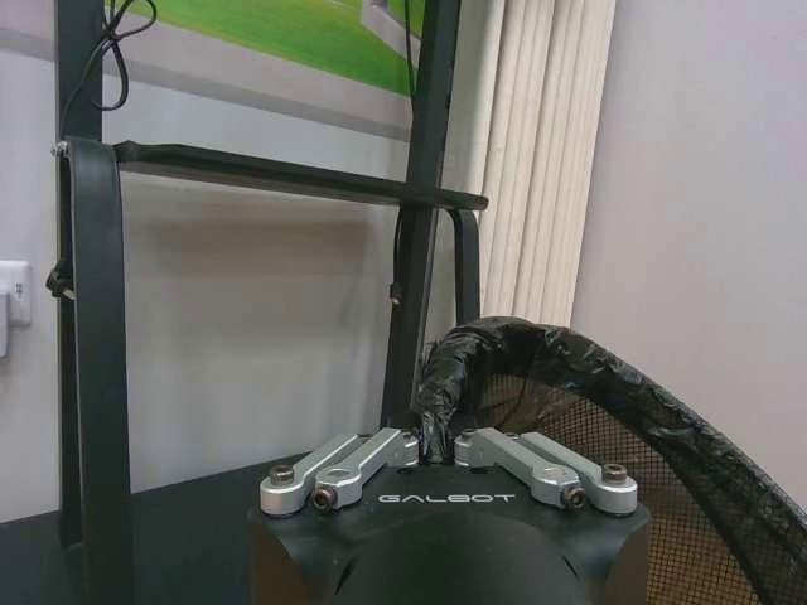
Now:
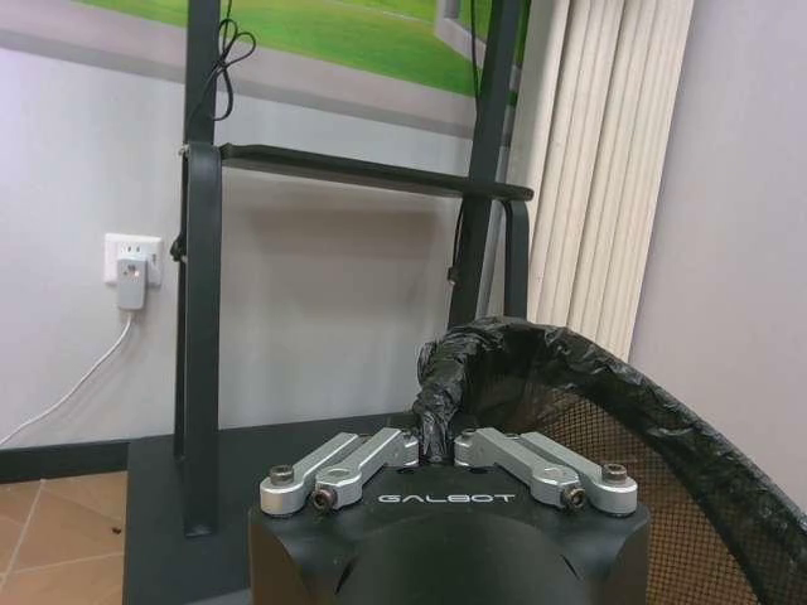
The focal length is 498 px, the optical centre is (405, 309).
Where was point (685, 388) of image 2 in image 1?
hidden
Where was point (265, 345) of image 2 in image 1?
[176, 387]
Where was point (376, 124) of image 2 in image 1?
[300, 122]
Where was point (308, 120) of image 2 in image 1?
[220, 115]
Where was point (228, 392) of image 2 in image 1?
[131, 448]
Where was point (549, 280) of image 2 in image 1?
[492, 293]
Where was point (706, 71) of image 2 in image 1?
[629, 80]
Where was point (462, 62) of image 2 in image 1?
[393, 56]
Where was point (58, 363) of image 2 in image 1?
out of view
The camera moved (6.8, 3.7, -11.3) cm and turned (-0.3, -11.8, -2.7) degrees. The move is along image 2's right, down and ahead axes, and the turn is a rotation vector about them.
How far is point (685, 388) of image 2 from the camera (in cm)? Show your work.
Same point in image 1: hidden, so can't triangulate
Depth ~ 109.8 cm
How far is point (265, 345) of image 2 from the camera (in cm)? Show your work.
Same point in image 1: (176, 387)
Lens distortion: small
Corrected for the turn = (176, 387) rotated by (0.3, 11.8, 2.7) degrees = (288, 371)
Shift in y = 371 - 345 = 26 px
Pixels from centre = 371 - 309 = 62 px
Depth = (focal length * move down - pixels from centre * move ahead) / shift = (498 * 3.7 - 62 * (-11.3)) / 26 = (1842.6 - (-700.6)) / 26 = 2543.2 / 26 = 97.8 cm
